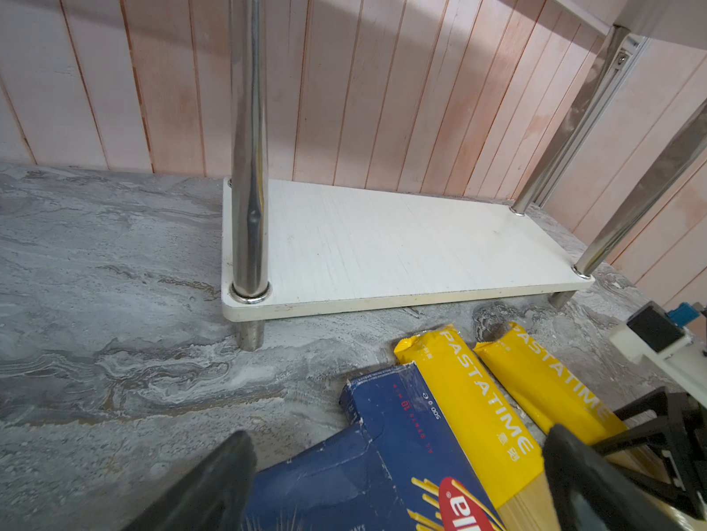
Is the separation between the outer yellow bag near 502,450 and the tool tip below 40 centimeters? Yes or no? Yes
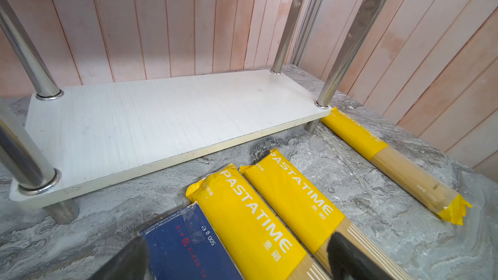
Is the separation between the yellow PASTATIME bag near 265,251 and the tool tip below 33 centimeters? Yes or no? Yes
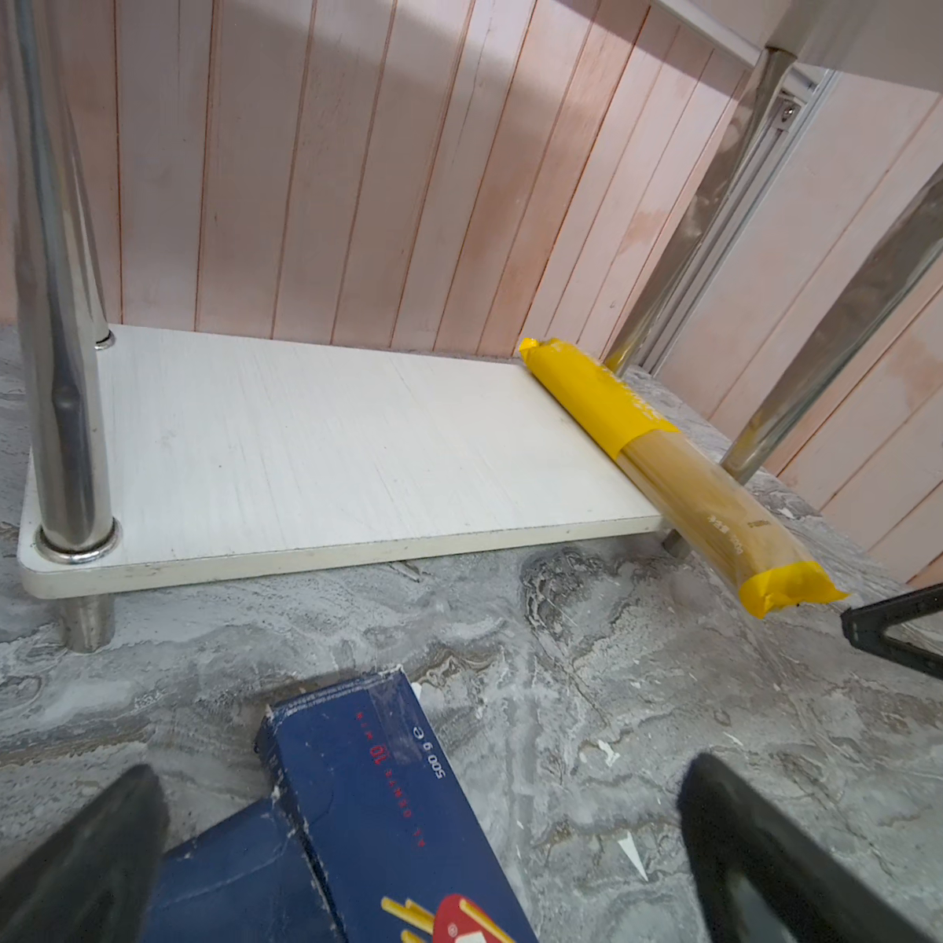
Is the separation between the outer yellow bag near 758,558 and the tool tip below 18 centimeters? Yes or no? No
